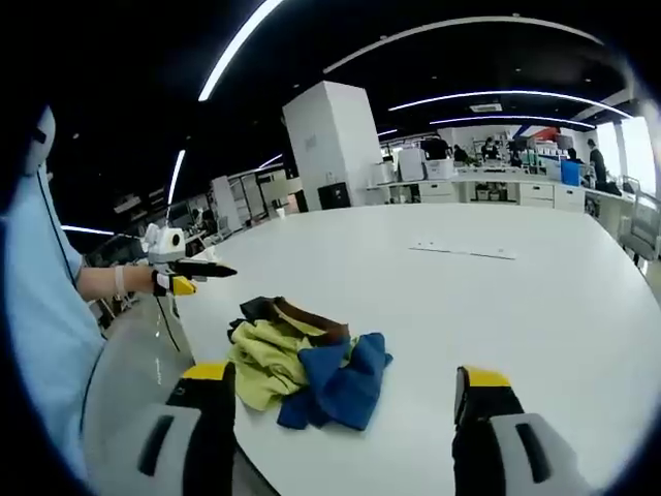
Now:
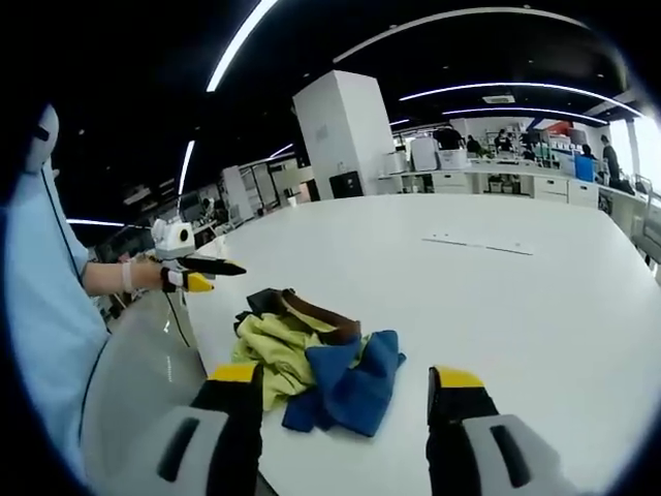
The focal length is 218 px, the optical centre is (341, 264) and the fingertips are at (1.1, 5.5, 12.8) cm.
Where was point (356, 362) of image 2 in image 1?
[345, 362]
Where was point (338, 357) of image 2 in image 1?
[328, 357]
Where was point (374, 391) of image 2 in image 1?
[363, 388]
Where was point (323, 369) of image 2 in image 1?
[315, 369]
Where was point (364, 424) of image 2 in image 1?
[354, 419]
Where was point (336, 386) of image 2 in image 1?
[327, 385]
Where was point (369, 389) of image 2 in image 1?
[358, 386]
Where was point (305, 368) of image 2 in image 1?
[298, 369]
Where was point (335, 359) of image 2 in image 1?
[325, 359]
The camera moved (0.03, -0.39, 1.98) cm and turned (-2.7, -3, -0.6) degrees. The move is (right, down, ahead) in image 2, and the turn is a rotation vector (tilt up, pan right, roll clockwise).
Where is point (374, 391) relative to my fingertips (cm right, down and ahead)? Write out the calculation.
In image 1: (363, 388)
Lens distortion: too large to triangulate
Depth by eye ≈ 18.9 cm
Right of the camera ≈ 3.3 cm
Down from the camera ≈ 12.6 cm
From the fingertips = (right, down, depth) - fingertips = (3.3, 12.6, 18.9) - (1.1, 5.5, 12.8) = (2.2, 7.1, 6.1) cm
Between the fingers? no
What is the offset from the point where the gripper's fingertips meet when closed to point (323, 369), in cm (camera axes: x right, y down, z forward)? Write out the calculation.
In image 1: (315, 369)
Lens distortion: small
Without the rotation = (315, 369) rotated by (2.7, 3, 0.6) degrees = (326, 356)
Disparity in y = 356 - 369 = -13 px
Pixels from centre = 356 - 264 = 92 px
Depth = (focal length * move down - pixels from centre * move ahead) / disparity = (218 * (-0.39) - 92 * 1.98) / (-13) = (-85.02 - 182.16) / (-13) = -267.18 / (-13) = 20.6 cm
Right of the camera ≈ -1.8 cm
Down from the camera ≈ 10.9 cm
From the fingertips = (right, down, depth) - fingertips = (-1.8, 10.9, 20.6) - (1.1, 5.5, 12.8) = (-2.9, 5.4, 7.8) cm
Between the fingers? no
